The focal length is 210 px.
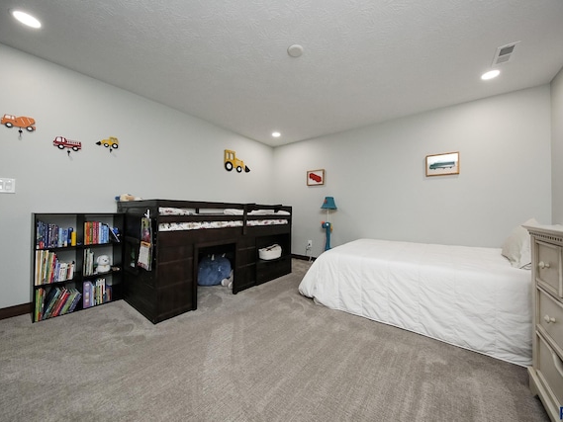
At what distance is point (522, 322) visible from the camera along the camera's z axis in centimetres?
140

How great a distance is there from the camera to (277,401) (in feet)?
3.73

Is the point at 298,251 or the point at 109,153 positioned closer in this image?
the point at 109,153

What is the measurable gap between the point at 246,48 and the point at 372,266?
7.55ft

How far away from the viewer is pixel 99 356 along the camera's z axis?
150cm

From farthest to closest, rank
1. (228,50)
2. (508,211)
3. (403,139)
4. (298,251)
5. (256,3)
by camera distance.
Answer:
1. (298,251)
2. (403,139)
3. (508,211)
4. (228,50)
5. (256,3)

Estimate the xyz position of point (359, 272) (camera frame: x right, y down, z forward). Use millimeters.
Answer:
(774, 600, 2076)

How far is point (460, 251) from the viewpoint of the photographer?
7.67 feet

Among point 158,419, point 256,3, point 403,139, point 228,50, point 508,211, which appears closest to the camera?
point 158,419

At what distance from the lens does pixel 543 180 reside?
2.32m

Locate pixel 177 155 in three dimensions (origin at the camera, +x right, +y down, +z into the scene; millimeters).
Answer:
(-1510, -813, 3186)

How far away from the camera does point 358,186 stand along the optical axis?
3.65 m

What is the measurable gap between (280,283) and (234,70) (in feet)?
8.53

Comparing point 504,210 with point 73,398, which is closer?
point 73,398

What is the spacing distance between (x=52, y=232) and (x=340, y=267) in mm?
2811

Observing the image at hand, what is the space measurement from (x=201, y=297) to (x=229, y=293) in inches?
12.5

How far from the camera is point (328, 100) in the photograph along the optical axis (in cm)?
277

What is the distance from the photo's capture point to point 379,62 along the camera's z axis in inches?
79.8

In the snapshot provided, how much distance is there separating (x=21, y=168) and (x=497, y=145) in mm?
5117

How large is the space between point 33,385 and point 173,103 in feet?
9.87

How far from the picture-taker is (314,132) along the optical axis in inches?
155

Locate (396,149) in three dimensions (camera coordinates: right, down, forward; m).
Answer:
(1.79, -0.95, 3.26)

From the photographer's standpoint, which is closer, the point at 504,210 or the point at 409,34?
the point at 409,34
